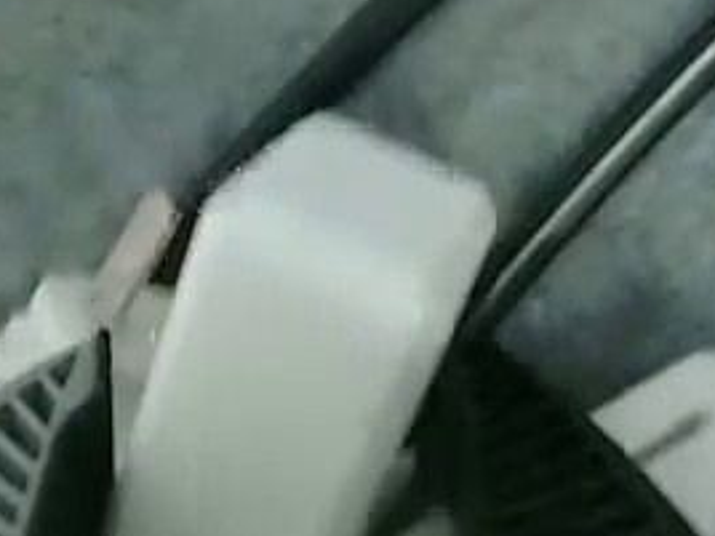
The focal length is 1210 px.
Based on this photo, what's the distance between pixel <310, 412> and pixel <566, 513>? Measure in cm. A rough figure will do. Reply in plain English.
Estimated: 2 centimetres.
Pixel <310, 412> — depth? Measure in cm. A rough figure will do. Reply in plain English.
That's 11 centimetres.
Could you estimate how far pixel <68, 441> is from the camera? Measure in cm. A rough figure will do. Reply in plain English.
I'd say 11 centimetres.
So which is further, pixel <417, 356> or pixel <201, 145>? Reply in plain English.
Pixel <201, 145> is farther.
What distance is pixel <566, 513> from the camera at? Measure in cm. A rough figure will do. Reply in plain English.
Looks like 10 centimetres.
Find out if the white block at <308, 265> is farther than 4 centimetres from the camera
yes
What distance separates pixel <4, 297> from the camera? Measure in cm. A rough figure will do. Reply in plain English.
14 centimetres.
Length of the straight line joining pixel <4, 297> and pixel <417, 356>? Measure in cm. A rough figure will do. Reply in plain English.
About 5 centimetres apart.
